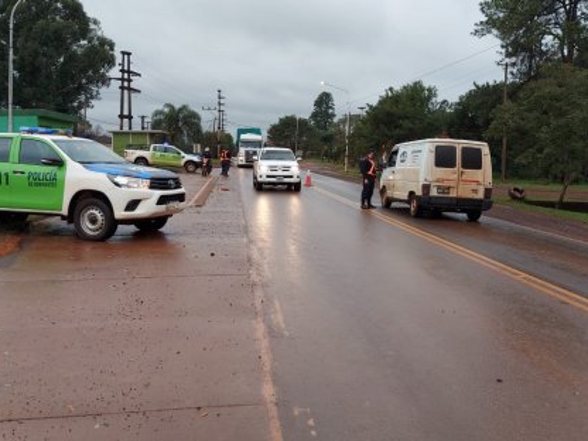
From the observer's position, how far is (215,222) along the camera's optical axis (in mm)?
15071

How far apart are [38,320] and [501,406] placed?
4.42m

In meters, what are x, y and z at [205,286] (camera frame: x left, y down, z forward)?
(1.07, 0.80, 8.17)

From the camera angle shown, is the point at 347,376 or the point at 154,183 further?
the point at 154,183

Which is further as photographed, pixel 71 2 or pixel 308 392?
pixel 71 2

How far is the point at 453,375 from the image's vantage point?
16.6 feet

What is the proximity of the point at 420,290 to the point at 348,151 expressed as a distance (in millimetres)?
53391

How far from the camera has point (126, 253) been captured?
1055 cm

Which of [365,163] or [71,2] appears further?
[71,2]

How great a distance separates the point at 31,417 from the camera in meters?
4.31

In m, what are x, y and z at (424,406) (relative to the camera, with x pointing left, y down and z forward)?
(-0.88, 1.25, 4.45)

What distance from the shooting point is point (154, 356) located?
5468 mm

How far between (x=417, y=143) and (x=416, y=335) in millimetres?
12870

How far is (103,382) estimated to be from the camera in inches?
193

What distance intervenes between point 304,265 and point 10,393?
544 centimetres

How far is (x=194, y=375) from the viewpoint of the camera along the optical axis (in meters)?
5.03

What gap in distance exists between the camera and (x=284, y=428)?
410cm

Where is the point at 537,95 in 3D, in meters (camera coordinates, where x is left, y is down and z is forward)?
(-9.07, -4.65, 23.96)

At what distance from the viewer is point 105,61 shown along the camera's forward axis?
2244 inches

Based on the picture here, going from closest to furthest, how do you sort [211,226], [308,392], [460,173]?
[308,392], [211,226], [460,173]

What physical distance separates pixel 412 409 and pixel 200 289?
161 inches

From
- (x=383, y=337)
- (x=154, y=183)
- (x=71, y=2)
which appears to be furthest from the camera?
(x=71, y=2)

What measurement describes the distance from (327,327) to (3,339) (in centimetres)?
286
